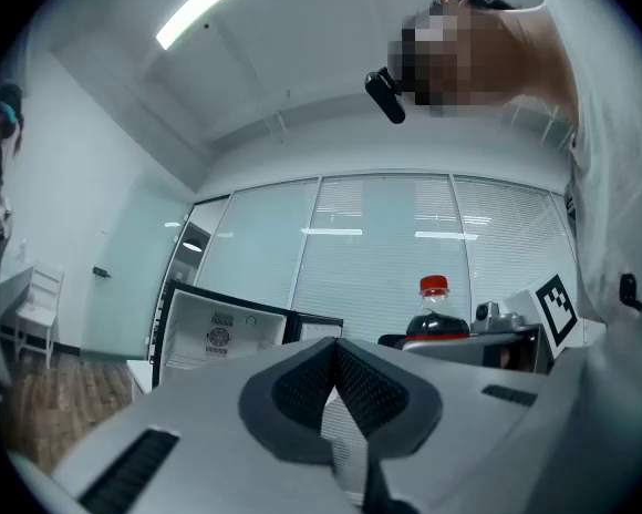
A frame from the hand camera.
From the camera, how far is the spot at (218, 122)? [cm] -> 176.1 cm
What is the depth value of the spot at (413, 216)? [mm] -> 1016 mm
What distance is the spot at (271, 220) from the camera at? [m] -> 1.399 m
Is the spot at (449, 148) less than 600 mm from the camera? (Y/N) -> N
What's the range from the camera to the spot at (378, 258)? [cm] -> 98.8 cm
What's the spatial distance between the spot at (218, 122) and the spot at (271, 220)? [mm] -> 1875 mm
